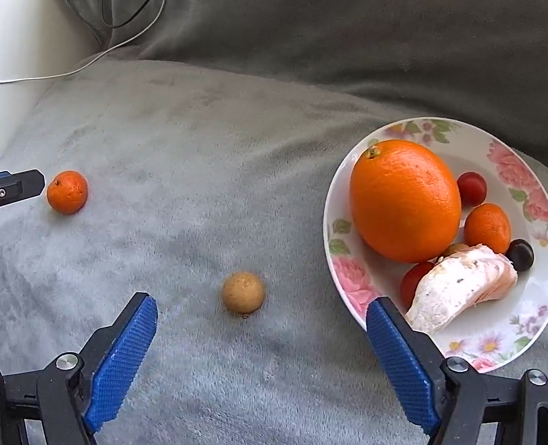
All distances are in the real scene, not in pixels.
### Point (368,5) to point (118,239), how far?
~0.280 meters.

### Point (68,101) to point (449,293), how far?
~0.441 meters.

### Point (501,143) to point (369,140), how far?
~0.110 meters.

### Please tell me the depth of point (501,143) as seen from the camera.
~0.189 meters.

